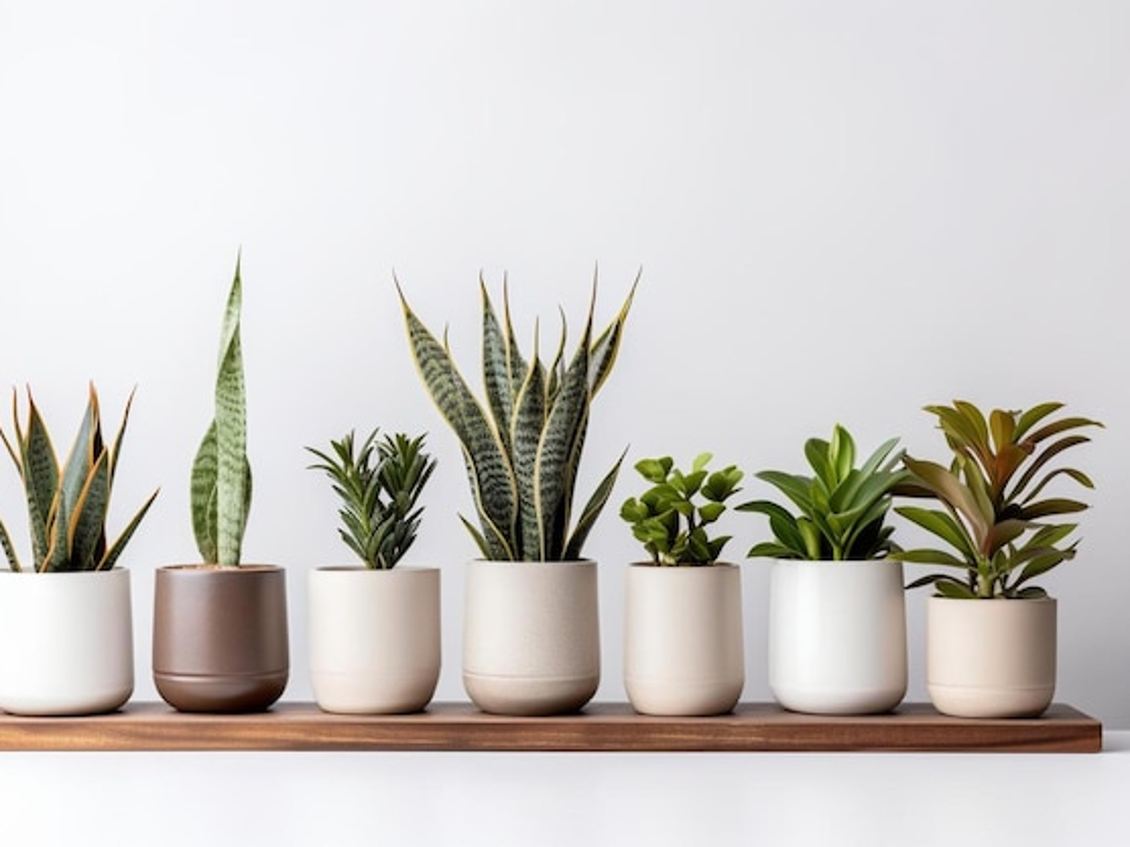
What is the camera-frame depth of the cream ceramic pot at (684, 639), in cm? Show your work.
Edge pixels: (684, 566), (684, 716)
Real size across the line of sight ≈ 12.1 cm
Size in pixels = 716 - 566 = 150 px
Focal length ≈ 1460 px
Distance from the camera = focal length * real size / size in pixels = 1460 * 12.1 / 150 = 117.8 cm
